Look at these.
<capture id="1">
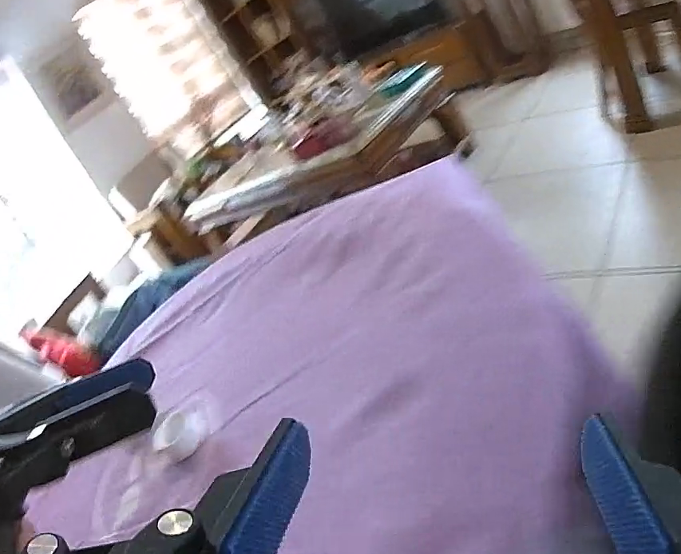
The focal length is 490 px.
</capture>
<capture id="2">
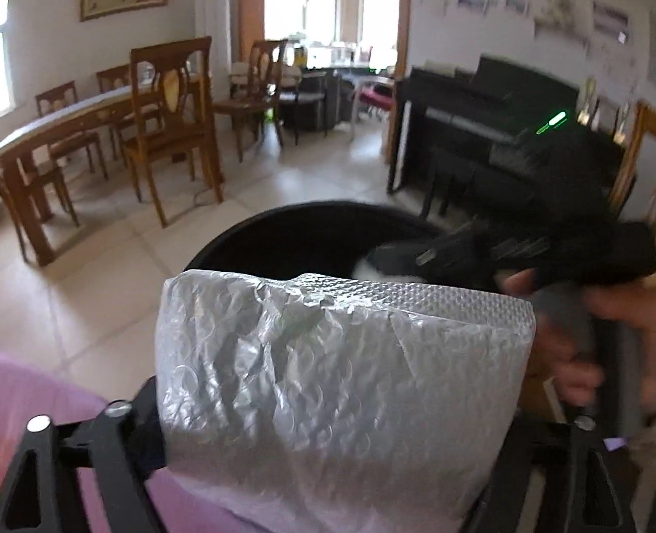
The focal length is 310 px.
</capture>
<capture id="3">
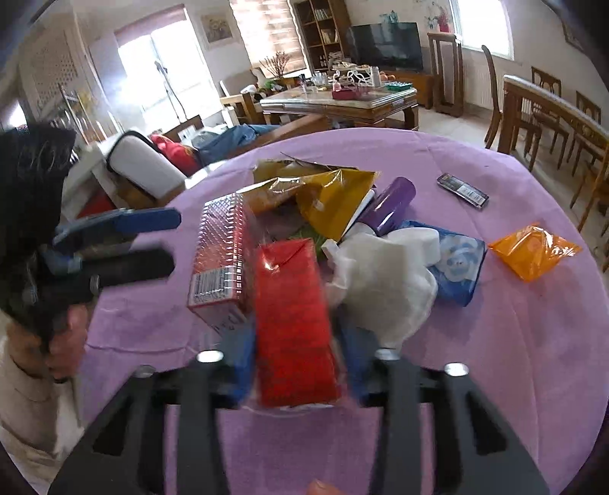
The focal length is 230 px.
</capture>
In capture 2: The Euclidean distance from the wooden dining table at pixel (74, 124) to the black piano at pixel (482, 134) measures 2.16 m.
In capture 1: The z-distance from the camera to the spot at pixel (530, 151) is 1.96 m.
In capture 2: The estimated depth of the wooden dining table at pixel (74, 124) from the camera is 1.04 m.
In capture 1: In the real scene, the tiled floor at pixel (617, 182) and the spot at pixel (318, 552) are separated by 1.63 m, point to point.
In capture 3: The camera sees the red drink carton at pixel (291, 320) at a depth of 0.10 m.
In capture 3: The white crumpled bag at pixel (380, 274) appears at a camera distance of 0.11 m.
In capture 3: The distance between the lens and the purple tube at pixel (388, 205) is 0.17 m.
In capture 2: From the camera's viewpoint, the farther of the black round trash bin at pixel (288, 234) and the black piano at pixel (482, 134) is the black piano.
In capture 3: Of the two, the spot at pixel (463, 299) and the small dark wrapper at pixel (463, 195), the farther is the small dark wrapper at pixel (463, 195).
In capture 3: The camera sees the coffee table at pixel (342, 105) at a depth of 1.36 m.
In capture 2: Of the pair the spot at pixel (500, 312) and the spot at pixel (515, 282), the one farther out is the spot at pixel (515, 282).
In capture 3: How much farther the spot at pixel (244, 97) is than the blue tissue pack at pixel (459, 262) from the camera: 2.09 m.
